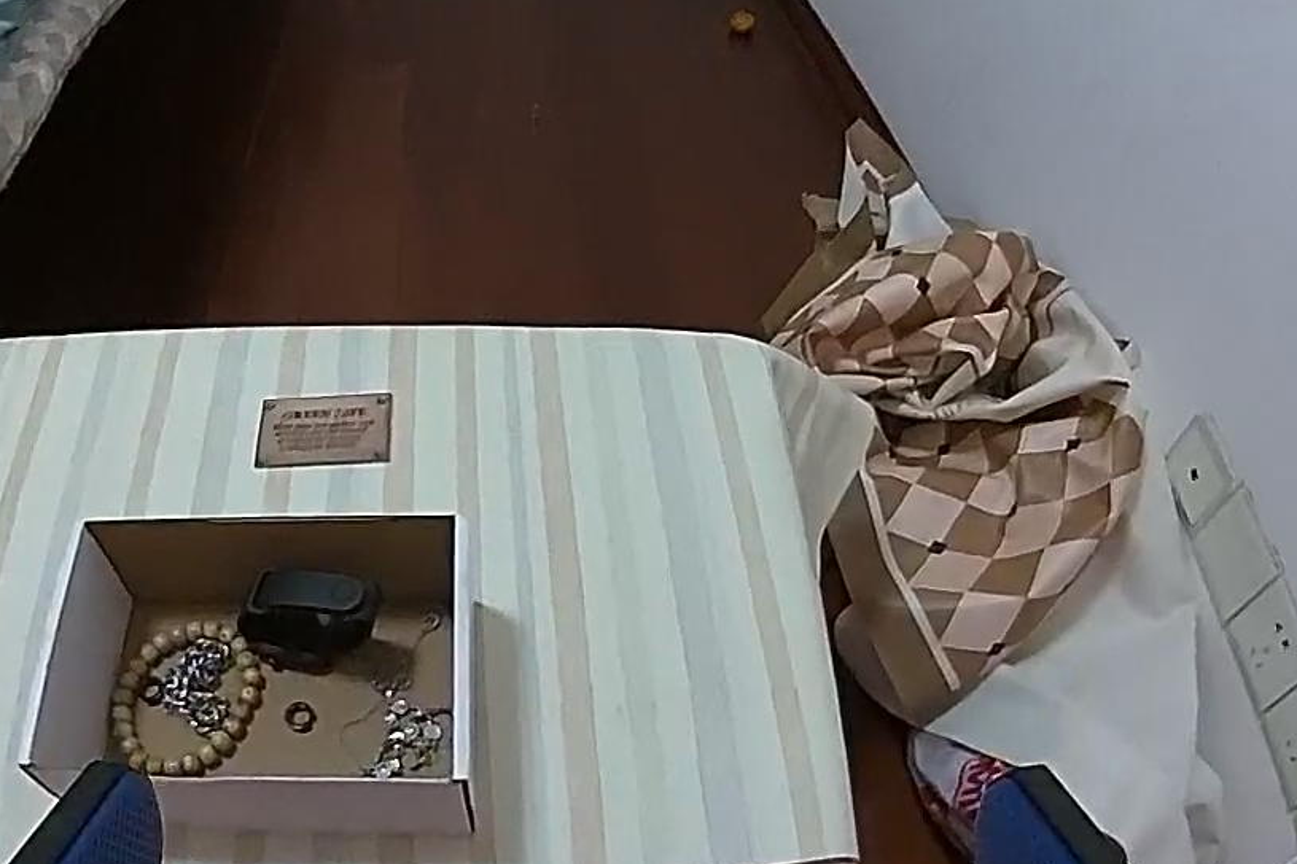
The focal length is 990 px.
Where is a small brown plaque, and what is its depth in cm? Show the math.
Pixel: (338, 425)
Edges: (258, 433), (392, 427)
Size in the image = √((392 − 258)² + (433 − 427)²) = 134 px
Real size ≈ 7.6 cm
Distance from the camera = focal length × real size ÷ size in the image = 990 × 7.6 ÷ 134 = 56.1 cm
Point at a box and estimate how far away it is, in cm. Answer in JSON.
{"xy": [126, 584], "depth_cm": 44.2}
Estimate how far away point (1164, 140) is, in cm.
74.8
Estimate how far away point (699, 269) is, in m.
1.30
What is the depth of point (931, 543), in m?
0.81
